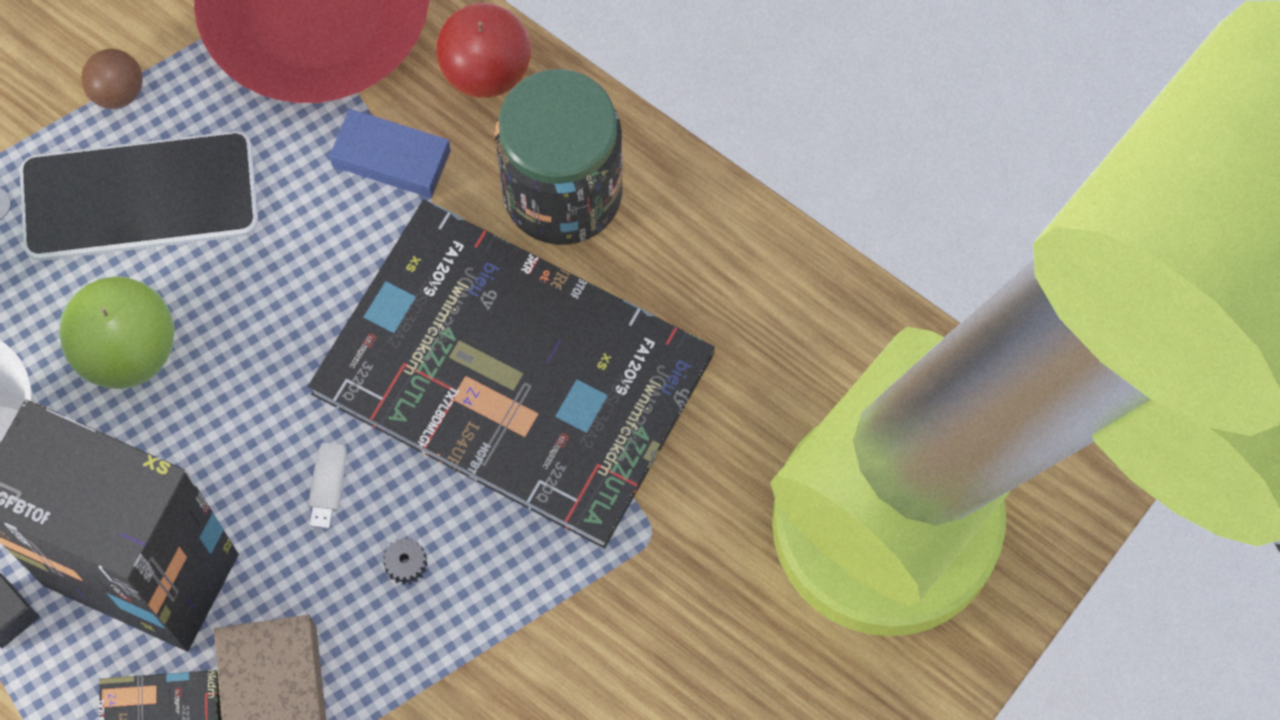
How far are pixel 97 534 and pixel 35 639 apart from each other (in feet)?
0.65

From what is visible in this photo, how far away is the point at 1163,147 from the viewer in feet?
2.73

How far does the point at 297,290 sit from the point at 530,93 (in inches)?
8.21

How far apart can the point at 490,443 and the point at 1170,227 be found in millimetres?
733

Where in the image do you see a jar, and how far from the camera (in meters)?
(560, 156), 1.444 meters

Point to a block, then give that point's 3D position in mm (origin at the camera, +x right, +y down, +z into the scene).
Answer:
(390, 153), at (-162, -134, 1545)

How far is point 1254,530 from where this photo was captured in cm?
101.8

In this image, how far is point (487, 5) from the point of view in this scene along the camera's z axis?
1547 mm

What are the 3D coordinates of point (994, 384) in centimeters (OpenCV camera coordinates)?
(15.8, 1.1, 105.7)

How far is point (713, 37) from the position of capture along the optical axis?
93.60 inches

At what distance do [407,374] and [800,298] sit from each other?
0.26m

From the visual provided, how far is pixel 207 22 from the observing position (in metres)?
1.57

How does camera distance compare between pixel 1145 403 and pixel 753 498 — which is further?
pixel 753 498

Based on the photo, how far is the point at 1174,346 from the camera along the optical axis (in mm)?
847

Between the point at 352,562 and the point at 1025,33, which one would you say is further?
the point at 1025,33

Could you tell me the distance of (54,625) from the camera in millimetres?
1461

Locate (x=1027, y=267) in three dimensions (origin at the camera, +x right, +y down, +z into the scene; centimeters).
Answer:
(16.6, -4.0, 101.6)

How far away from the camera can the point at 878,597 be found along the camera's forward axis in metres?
1.43
